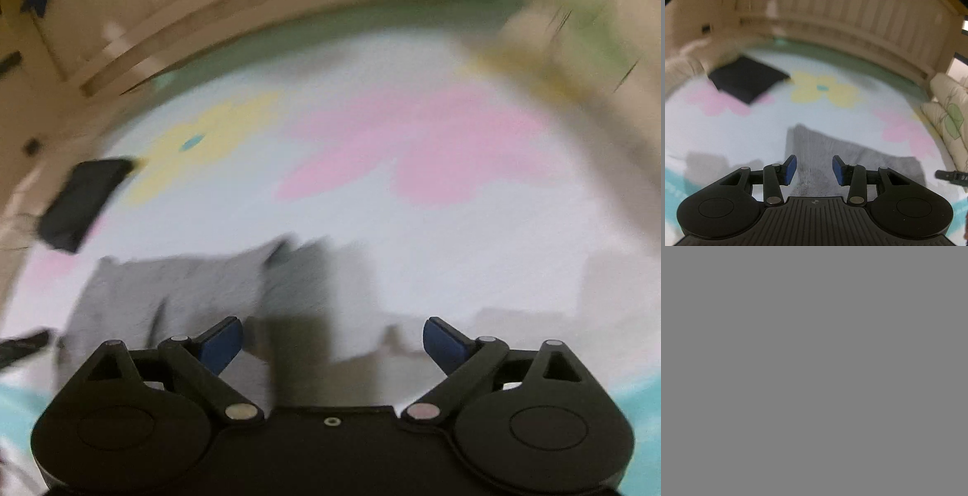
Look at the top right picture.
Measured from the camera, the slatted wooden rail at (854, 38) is 75.2 centimetres away.
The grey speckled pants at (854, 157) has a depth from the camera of 26.7 centimetres.
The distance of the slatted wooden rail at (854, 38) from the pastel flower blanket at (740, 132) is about 85.6 centimetres.
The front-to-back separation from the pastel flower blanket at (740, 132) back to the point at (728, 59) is 15.7 centimetres.
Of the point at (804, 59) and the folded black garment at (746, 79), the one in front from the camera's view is the folded black garment at (746, 79).
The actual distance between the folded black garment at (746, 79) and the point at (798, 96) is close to 16.4 centimetres.
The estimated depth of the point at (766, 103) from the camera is 34.0 centimetres.
